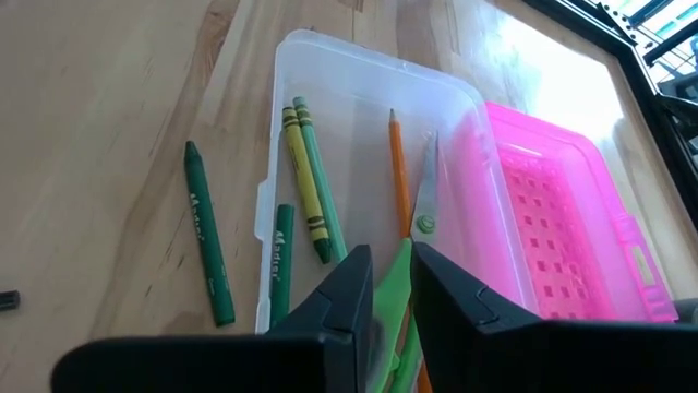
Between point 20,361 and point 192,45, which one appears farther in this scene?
point 192,45

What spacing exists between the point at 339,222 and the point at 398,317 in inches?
2.25

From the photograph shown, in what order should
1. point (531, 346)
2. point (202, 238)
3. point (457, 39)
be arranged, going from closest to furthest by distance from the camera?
point (531, 346) → point (202, 238) → point (457, 39)

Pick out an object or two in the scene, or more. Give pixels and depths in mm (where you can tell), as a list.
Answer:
- scissors (420, 207): 218 mm
- clear box (360, 98)

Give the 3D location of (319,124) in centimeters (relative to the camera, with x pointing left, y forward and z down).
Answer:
(2.2, 21.4, -4.4)

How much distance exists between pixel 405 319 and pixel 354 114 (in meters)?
0.13

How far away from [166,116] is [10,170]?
0.06 metres

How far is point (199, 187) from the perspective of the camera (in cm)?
16.4

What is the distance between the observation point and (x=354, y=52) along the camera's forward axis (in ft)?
0.72

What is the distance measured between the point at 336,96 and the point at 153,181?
120mm

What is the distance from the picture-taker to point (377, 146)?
22.7 cm

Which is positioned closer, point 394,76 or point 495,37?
point 394,76

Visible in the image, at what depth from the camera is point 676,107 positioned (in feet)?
1.44

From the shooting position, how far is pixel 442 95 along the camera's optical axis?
9.39 inches

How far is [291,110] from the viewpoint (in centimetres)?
20.4

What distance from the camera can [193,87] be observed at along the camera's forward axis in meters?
0.19

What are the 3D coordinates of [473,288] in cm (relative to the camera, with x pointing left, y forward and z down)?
(-2.4, 7.3, 1.9)

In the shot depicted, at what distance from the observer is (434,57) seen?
0.30 metres
